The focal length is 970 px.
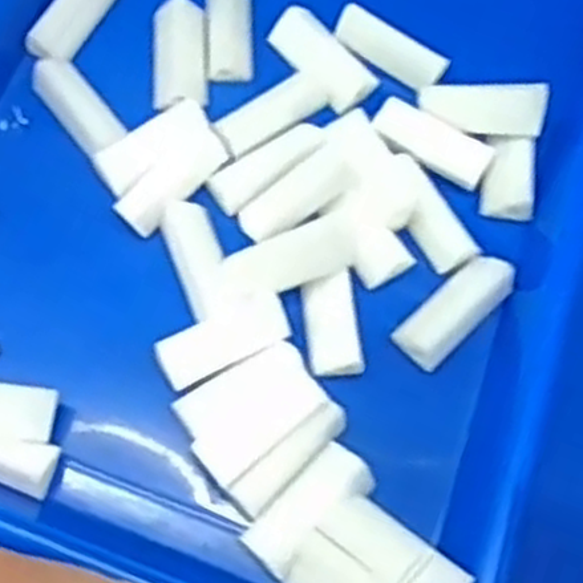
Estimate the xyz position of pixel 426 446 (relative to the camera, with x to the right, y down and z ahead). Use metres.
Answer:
(0.046, 0.053, 0.348)

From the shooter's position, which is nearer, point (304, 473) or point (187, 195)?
point (304, 473)

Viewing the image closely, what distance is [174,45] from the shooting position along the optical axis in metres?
0.387

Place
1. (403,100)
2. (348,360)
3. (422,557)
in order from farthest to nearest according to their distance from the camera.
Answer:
1. (403,100)
2. (348,360)
3. (422,557)

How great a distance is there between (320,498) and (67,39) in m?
0.206

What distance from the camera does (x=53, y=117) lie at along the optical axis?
14.90 inches

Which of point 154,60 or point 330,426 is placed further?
point 154,60

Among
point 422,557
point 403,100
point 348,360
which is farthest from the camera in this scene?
point 403,100

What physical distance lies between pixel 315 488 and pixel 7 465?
10.3 centimetres

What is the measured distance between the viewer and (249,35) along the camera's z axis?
394mm

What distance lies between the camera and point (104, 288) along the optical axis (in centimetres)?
36.0

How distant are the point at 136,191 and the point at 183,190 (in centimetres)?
1.8

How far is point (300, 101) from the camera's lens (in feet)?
1.262

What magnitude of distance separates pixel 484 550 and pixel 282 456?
0.068 meters

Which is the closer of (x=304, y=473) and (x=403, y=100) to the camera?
(x=304, y=473)

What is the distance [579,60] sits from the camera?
15.41 inches

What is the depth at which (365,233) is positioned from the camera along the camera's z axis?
35.8 cm

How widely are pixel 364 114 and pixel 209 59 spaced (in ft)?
0.225

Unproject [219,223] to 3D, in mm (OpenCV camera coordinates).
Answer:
(-27, -25, 361)

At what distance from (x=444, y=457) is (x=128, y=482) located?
0.109m

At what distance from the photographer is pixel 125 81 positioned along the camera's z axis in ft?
1.277

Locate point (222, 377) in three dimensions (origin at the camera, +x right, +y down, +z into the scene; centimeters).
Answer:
(-2.4, 3.0, 33.9)

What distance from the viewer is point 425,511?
0.340m
